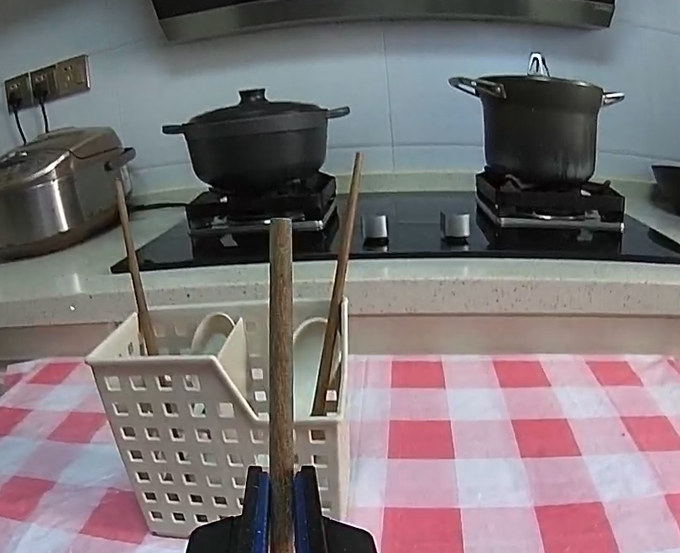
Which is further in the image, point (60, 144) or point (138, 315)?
point (60, 144)

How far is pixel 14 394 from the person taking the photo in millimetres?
542

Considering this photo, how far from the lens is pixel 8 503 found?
34.9cm

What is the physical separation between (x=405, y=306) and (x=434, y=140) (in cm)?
63.8

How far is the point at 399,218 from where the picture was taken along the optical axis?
0.801 m

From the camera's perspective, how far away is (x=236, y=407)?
27.8cm

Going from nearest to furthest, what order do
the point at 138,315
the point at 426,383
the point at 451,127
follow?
the point at 138,315 → the point at 426,383 → the point at 451,127

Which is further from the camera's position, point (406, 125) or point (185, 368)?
point (406, 125)

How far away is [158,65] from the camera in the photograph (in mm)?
1066

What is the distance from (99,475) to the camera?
1.288ft

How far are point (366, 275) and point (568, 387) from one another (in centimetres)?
24.7

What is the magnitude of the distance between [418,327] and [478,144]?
649 mm

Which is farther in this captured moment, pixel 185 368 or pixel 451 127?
pixel 451 127

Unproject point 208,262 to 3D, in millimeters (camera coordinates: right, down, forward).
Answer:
(-164, -19, 640)

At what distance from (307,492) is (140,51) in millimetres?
1196

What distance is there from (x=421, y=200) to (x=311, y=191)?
24.1cm

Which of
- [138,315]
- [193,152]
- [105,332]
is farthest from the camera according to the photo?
[193,152]

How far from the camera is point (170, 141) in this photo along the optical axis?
1.123 meters

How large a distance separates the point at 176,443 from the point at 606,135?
111.0cm

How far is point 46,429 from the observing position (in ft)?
1.521

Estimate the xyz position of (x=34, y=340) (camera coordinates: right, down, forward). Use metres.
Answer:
(-0.421, 0.078, 0.627)

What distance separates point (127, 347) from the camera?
323 mm

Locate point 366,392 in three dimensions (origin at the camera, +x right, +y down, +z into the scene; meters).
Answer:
(0.027, 0.114, 0.509)
